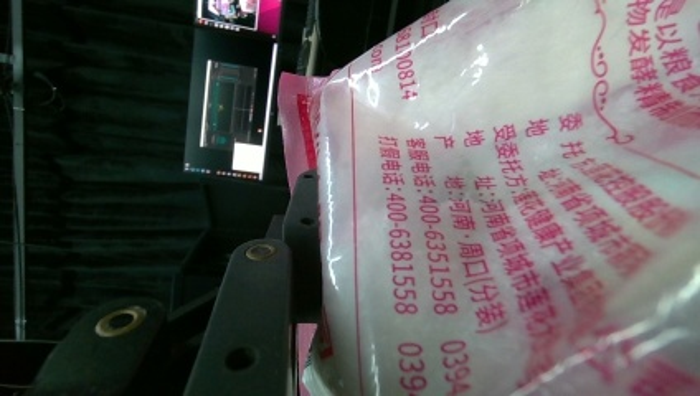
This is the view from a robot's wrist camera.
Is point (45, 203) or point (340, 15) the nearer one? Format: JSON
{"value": "point (340, 15)"}
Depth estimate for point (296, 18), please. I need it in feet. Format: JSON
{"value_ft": 6.3}
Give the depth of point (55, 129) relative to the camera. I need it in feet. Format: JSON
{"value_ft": 7.5}
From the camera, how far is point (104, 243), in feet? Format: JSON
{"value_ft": 8.0}
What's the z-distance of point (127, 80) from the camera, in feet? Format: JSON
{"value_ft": 7.5}
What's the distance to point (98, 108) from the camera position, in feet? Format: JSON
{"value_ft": 7.5}
